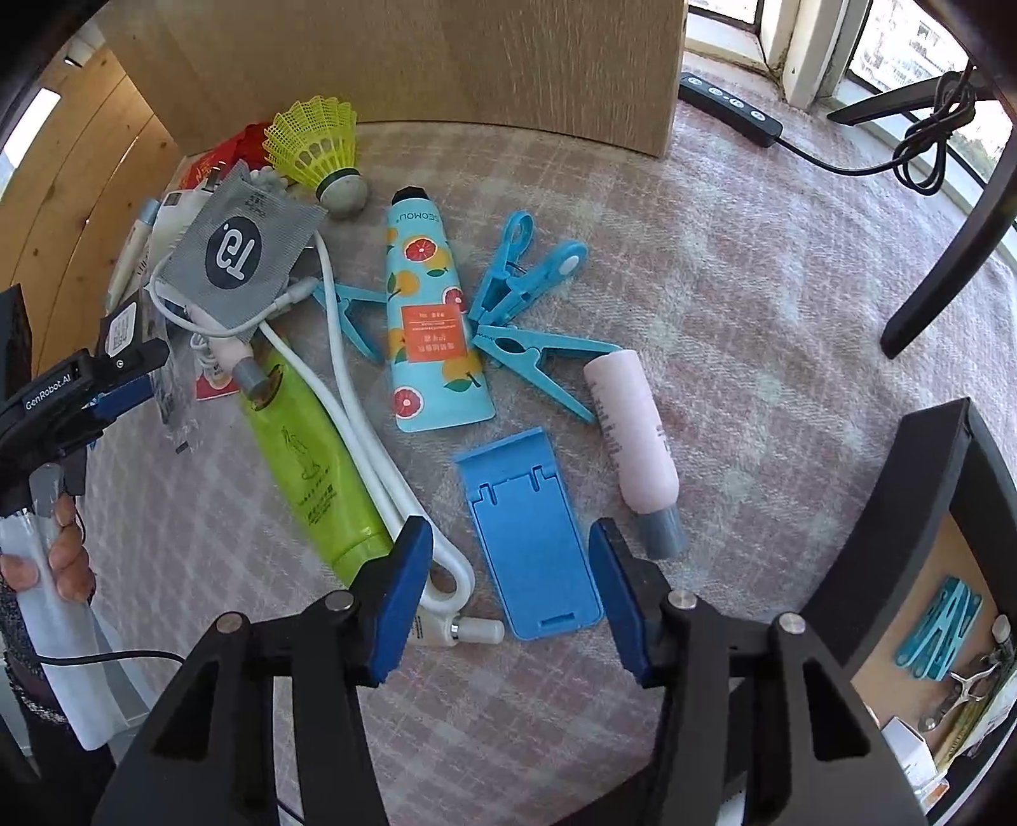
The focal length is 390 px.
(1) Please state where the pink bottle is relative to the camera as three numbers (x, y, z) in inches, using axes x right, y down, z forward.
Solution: (1.5, 0.2, 4.8)
